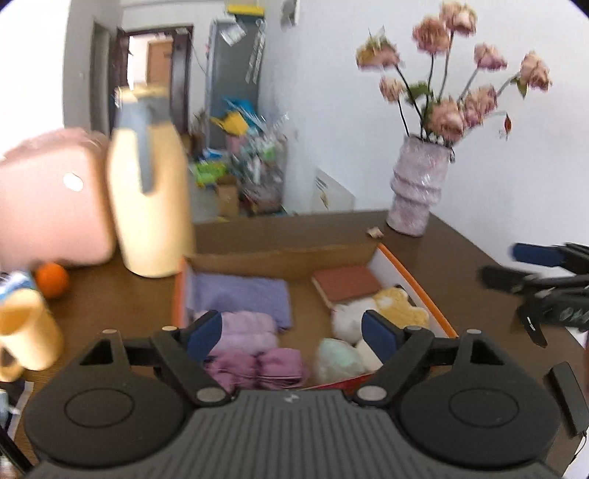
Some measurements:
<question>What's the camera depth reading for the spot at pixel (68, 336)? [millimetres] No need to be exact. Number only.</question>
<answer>297</answer>
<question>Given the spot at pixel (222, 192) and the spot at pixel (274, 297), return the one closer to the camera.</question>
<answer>spot at pixel (274, 297)</answer>
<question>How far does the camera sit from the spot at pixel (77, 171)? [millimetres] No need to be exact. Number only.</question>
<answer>330</answer>
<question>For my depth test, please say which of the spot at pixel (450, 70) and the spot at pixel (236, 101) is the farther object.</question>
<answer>spot at pixel (236, 101)</answer>
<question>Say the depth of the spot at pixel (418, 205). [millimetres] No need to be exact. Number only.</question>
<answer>620</answer>
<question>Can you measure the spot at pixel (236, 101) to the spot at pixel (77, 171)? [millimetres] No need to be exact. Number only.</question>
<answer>2399</answer>
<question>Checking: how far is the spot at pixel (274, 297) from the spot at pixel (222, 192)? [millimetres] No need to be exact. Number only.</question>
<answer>1862</answer>
